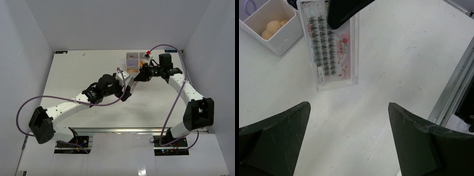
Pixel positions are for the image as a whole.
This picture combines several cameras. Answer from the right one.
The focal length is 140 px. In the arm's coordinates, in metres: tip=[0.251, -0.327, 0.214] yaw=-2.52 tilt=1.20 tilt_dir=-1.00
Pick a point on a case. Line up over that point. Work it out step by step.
Case: at (332, 55)
Where the gripper would land: (343, 122)
Gap right in the image ~ -0.020 m
Gap up in the image ~ 0.063 m
Image right, in the arm's axes = (cos(yaw), sin(yaw)) = (cos(-2.52), sin(-2.52)) = (-0.813, -0.582)
Image up, in the arm's axes = (-sin(yaw), cos(yaw)) = (0.582, -0.813)
Move = gap right * image right + gap up * image up = -0.020 * (-0.813, -0.582) + 0.063 * (0.582, -0.813) = (0.053, -0.040) m
Goal = tip + move = (0.251, -0.327) + (0.053, -0.040) = (0.304, -0.367) m
Distance to move = sqrt(0.053**2 + (-0.040)**2) = 0.066 m
Lined up already (within 0.02 m)? 0.066 >= 0.02, so no
